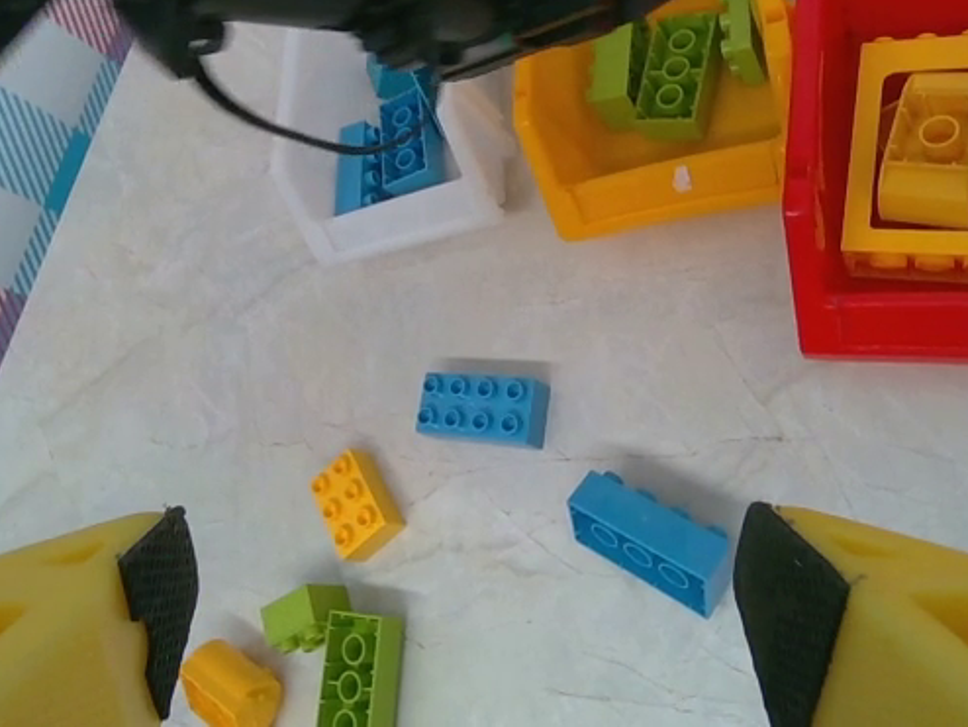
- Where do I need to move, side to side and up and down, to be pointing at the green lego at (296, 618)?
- 3.1 inches left, 9.8 inches down
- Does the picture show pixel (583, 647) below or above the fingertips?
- Below
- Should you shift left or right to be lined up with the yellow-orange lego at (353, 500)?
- Left
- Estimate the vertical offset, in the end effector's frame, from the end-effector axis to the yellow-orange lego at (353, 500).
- 8.4 inches down
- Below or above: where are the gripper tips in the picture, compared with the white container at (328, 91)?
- Below
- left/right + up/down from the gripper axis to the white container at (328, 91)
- 3.2 inches left, 1.9 inches down
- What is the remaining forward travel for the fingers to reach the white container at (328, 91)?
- About 16.4 inches
